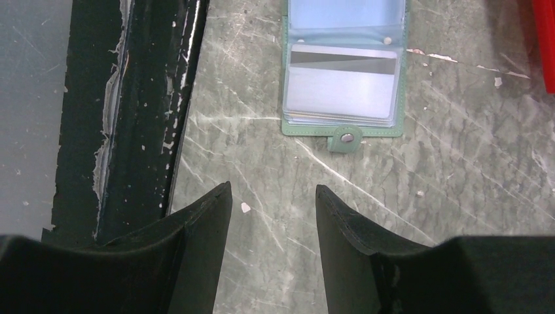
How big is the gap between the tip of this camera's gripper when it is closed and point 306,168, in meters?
0.115

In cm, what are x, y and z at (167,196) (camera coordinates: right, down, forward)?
(-11.4, 4.1, 28.1)

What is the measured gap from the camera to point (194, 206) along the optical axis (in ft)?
0.363

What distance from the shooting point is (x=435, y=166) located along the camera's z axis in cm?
24.8

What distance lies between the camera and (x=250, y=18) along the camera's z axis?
0.247 metres

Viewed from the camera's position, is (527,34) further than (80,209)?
No

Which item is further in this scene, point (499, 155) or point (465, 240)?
point (499, 155)

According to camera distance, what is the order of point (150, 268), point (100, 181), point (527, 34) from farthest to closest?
1. point (100, 181)
2. point (527, 34)
3. point (150, 268)

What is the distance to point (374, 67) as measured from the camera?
0.756 ft

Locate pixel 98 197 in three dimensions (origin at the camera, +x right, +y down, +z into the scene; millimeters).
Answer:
(-184, 42, 282)

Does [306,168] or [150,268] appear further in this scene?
[306,168]

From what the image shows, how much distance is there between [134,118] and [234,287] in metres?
0.194

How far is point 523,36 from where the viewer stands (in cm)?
22.6

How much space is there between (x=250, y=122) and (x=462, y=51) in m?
0.188

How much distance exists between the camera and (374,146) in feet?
0.824

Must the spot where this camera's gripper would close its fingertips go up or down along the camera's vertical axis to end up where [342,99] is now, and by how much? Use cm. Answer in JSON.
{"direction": "up", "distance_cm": 6.6}

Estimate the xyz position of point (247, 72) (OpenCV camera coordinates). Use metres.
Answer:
(-0.031, -0.074, 0.254)

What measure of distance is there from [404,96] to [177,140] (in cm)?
20.9

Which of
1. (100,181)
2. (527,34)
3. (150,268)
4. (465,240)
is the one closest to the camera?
(465,240)

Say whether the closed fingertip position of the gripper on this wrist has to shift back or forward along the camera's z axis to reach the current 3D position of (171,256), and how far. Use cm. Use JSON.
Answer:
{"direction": "back", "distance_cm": 7.9}

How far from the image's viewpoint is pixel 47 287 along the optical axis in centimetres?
3.8

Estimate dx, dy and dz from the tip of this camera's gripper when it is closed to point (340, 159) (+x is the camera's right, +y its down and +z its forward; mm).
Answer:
(58, -15, 107)

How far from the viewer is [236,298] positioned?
11.34 inches

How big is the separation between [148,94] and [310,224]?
19.5 cm

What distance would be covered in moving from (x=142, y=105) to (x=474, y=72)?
0.969ft

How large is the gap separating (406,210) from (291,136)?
0.123 m

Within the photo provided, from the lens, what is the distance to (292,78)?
23.8 centimetres
